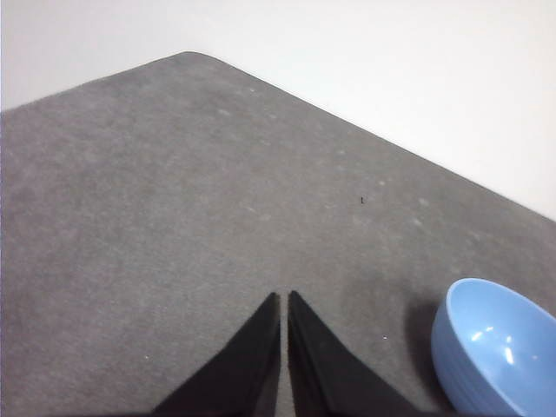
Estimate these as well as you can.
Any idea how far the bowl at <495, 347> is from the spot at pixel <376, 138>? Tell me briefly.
approx 43.2 cm

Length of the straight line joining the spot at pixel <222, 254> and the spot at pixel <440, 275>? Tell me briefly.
~23.6 cm

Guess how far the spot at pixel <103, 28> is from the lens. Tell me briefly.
Close to 69.4 cm.

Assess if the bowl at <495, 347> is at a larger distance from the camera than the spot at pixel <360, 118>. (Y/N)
N

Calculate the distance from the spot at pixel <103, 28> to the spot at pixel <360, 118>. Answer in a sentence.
My estimate is 47.7 cm.

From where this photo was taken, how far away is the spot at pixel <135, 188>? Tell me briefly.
32.9 cm or so.

